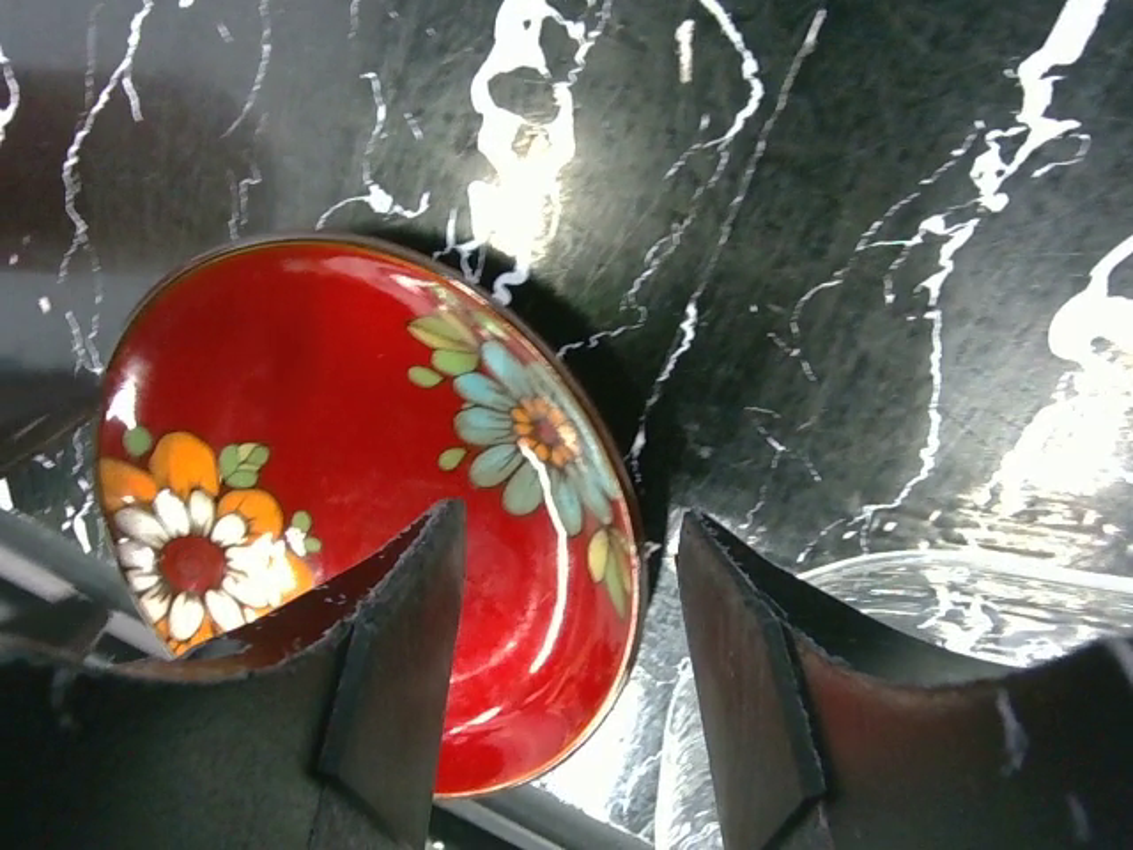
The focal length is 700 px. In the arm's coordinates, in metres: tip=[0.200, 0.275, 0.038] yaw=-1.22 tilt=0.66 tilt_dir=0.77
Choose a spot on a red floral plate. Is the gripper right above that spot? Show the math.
Red floral plate: at (312, 388)
Going straight down, the gripper lands at: (584, 499)
Error right in the image ≈ -0.074 m
Error up in the image ≈ 0.022 m
Image right, in the arm's axes = (cos(yaw), sin(yaw)) = (cos(-1.22), sin(-1.22)) = (0.344, -0.939)
Image up, in the arm's axes = (-sin(yaw), cos(yaw)) = (0.939, 0.344)
Move = error right * image right + error up * image up = -0.074 * (0.344, -0.939) + 0.022 * (0.939, 0.344) = (-0.005, 0.077) m
Goal = tip + move = (0.200, 0.275) + (-0.005, 0.077) = (0.195, 0.352) m
Distance to move = sqrt((-0.005)^2 + 0.077^2) = 0.077 m
Lined up (within 0.02 m)? 0.077 >= 0.02, so no
